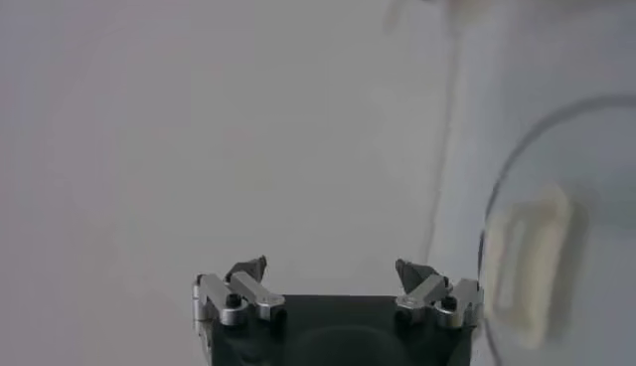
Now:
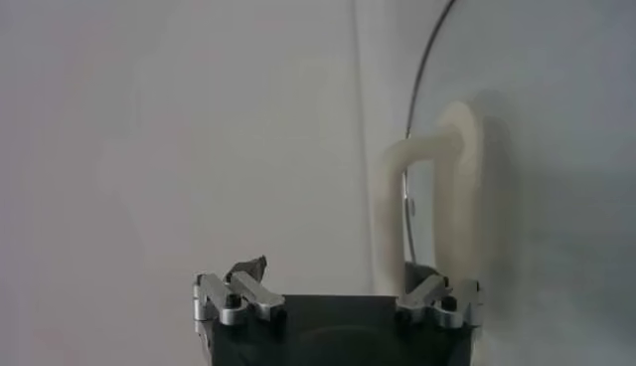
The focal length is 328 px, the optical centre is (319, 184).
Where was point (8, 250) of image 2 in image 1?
[138, 226]
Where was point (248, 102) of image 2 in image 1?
[341, 128]
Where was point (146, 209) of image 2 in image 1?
[248, 205]
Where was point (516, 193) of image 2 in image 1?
[576, 221]
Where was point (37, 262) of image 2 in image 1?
[158, 238]
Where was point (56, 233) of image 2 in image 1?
[175, 217]
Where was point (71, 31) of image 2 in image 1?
[211, 62]
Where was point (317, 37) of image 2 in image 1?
[402, 81]
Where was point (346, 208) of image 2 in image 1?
[410, 221]
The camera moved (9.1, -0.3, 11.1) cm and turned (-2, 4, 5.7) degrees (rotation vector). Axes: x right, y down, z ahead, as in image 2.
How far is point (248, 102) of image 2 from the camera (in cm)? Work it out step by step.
In image 1: (341, 128)
Lens distortion: small
Corrected for the turn = (341, 128) rotated by (2, -4, -5.7) degrees = (312, 115)
Disparity in x = 312 − 248 = 64 px
Pixels from centre = 312 − 319 = -7 px
Depth = (focal length × move right − pixels from centre × move ahead) ÷ disparity = (328 × 9.1 − (-7) × 11.1) ÷ 64 = (2984.8 − (-77.7)) ÷ 64 = 3062.5 ÷ 64 = 47.9 cm
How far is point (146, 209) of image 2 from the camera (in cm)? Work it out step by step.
In image 1: (248, 205)
Lens distortion: small
Corrected for the turn = (248, 205) rotated by (2, -4, -5.7) degrees = (226, 202)
Disparity in x = 226 − 146 = 80 px
Pixels from centre = 226 − 319 = -93 px
Depth = (focal length × move right − pixels from centre × move ahead) ÷ disparity = (328 × 9.1 − (-93) × 11.1) ÷ 80 = (2984.8 − (-1032.3)) ÷ 80 = 4017.1 ÷ 80 = 50.2 cm
